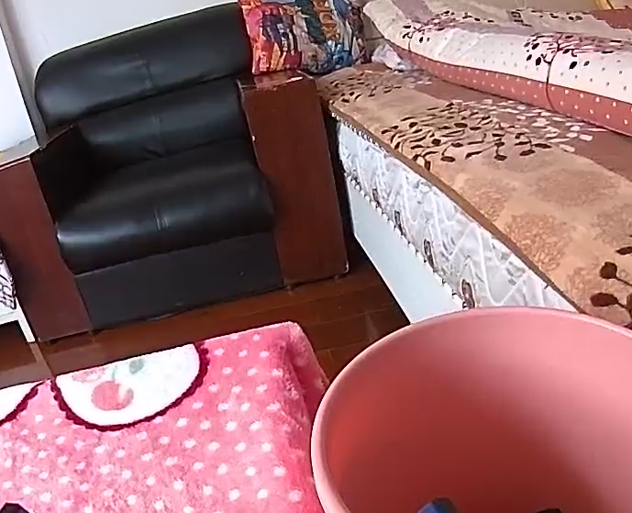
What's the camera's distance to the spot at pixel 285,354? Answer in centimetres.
The spot at pixel 285,354 sits about 38.9 cm away.

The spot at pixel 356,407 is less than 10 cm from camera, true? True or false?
False.

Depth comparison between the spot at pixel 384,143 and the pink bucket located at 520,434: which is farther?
The spot at pixel 384,143 lies farther out.

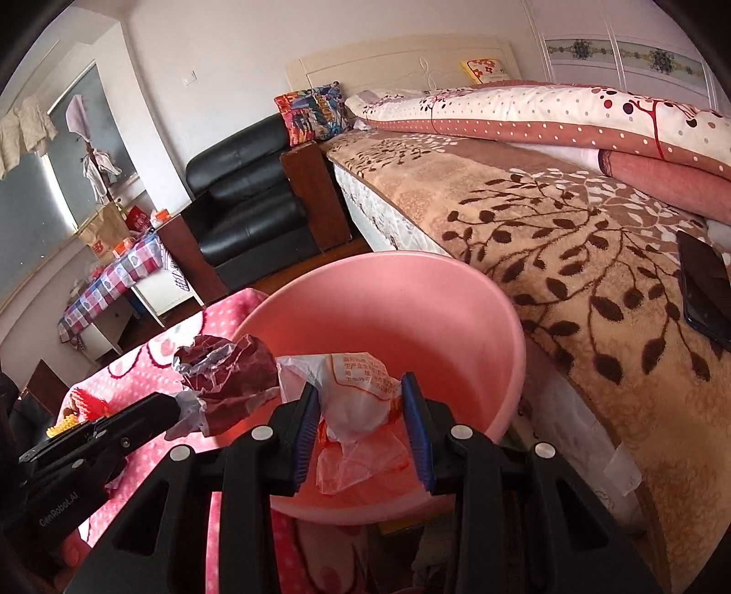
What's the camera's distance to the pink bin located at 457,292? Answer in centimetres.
The pink bin located at 457,292 sits about 22.3 cm away.

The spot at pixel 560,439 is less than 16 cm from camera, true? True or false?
False.

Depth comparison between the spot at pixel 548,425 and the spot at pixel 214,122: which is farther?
The spot at pixel 214,122 lies farther out.

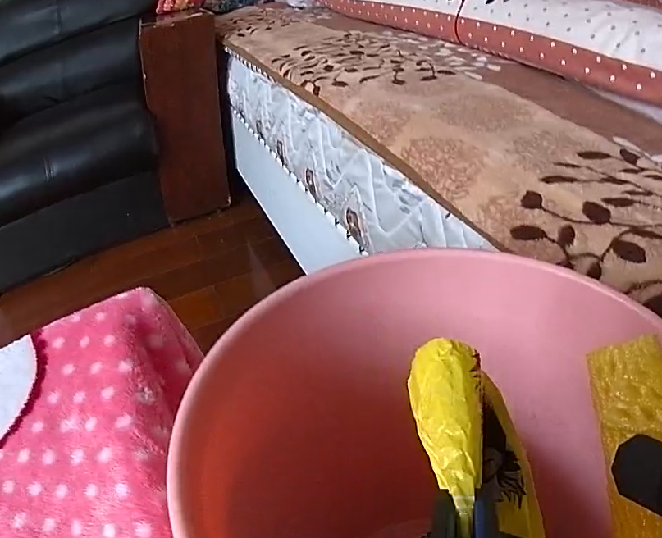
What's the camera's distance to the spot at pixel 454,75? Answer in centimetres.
The spot at pixel 454,75 sits about 60.8 cm away.

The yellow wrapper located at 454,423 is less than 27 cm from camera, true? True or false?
True.

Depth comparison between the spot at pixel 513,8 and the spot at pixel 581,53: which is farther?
The spot at pixel 513,8 lies farther out.

